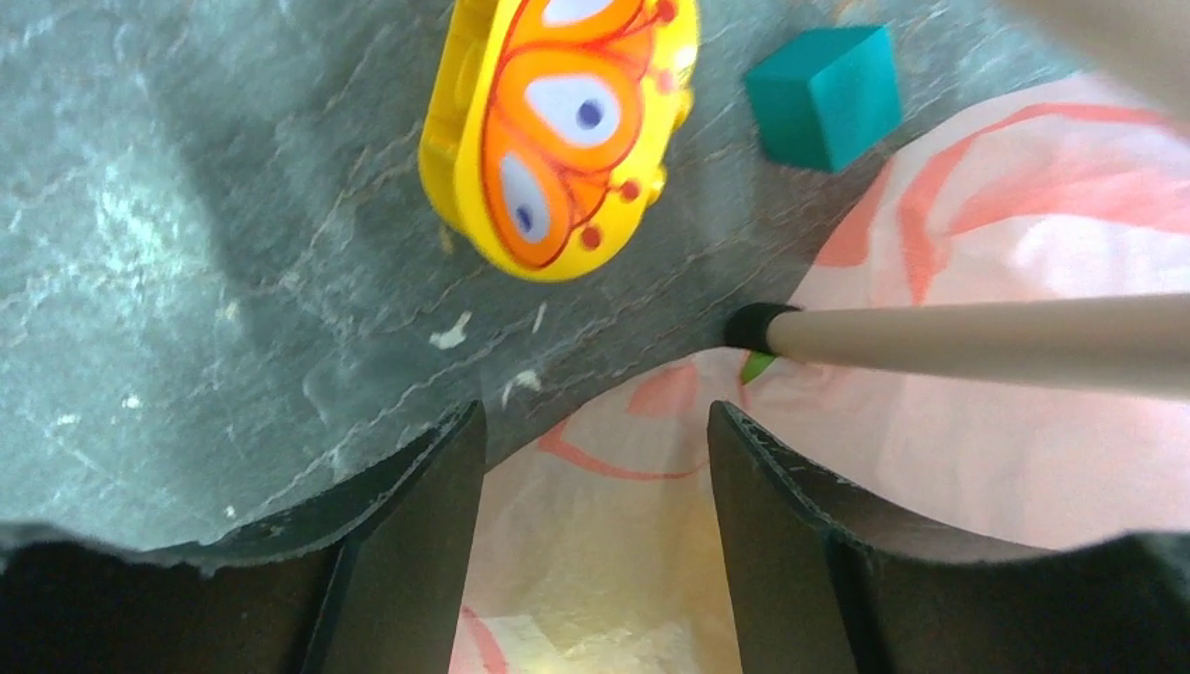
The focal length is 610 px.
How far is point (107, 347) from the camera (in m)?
0.116
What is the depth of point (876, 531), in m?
0.073
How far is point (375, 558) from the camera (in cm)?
7.5
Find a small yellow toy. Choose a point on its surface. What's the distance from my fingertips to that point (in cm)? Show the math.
Where the fingertips would meet: at (596, 414), depth ≈ 14.9 cm
Small yellow toy: at (563, 98), depth ≈ 10.5 cm
Forward = object depth − fingertip depth = 10.5 − 14.9 = -4.4 cm
Right of the fingertips ≈ -0.5 cm
Down from the fingertips ≈ -6.0 cm
Total distance = √(forward² + right² + down²) = √((-4.4)² + (-0.5)² + (-6.0)²) = 7.5 cm
